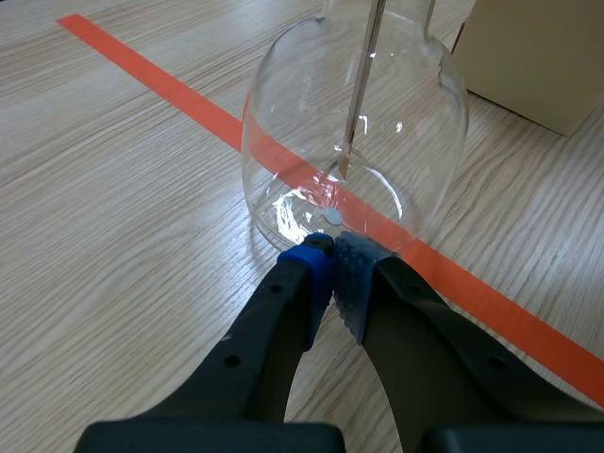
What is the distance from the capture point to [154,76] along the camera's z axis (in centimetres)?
26.4

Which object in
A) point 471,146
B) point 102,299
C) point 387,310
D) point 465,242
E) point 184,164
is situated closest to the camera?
point 387,310

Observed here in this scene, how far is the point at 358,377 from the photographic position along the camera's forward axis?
153mm

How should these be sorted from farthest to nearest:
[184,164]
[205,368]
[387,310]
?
1. [184,164]
2. [387,310]
3. [205,368]

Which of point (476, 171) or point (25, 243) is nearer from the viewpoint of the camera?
point (25, 243)

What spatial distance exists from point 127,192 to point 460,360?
189 mm

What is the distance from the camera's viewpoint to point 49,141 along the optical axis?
223 mm

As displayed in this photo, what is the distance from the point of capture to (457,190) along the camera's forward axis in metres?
0.215

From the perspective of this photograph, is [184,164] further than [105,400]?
Yes

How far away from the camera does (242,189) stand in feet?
0.681

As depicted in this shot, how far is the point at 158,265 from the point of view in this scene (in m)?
0.178

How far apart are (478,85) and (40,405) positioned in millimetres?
309

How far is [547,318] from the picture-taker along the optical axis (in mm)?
171

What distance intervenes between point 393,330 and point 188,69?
25.5 centimetres

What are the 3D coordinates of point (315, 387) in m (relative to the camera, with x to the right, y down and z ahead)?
(0.004, 0.062, 0.150)

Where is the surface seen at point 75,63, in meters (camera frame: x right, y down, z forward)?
(-0.169, -0.126, 0.270)

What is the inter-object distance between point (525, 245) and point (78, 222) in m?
0.234

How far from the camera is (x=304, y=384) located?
0.493ft

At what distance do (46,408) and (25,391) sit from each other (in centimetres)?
1.2

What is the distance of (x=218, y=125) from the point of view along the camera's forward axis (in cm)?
23.7

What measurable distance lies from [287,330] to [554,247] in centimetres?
17.6

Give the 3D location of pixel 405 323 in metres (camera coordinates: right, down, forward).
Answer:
(0.024, 0.021, 0.087)

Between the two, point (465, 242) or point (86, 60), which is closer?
point (465, 242)
